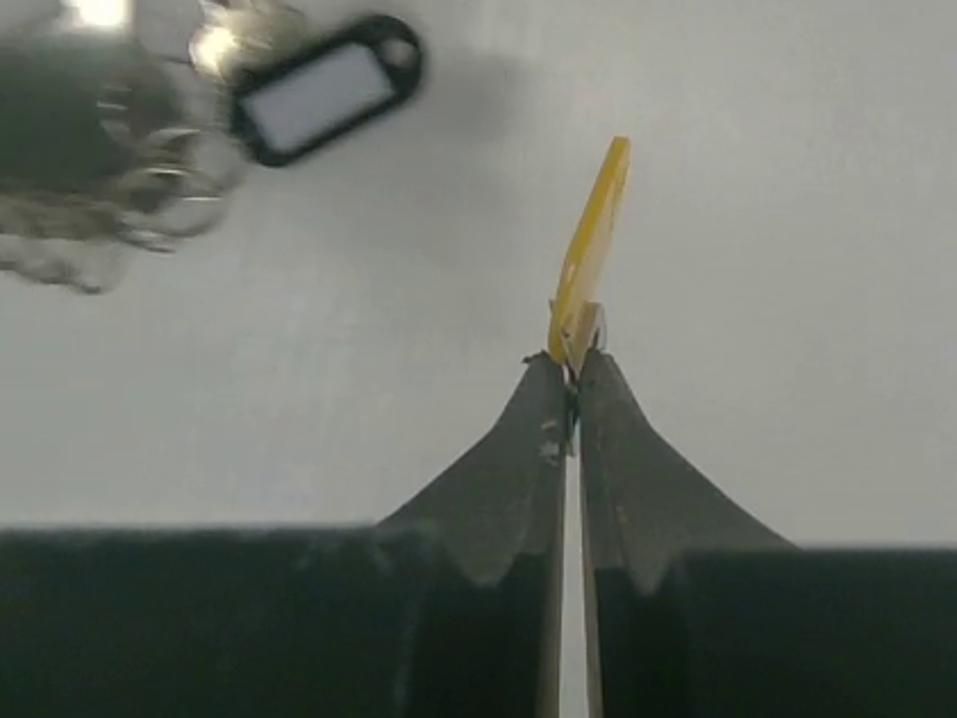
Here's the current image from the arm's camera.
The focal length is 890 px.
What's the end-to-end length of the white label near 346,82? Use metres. around 0.03 metres
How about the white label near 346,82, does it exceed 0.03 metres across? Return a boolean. false
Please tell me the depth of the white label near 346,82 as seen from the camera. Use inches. around 8 inches
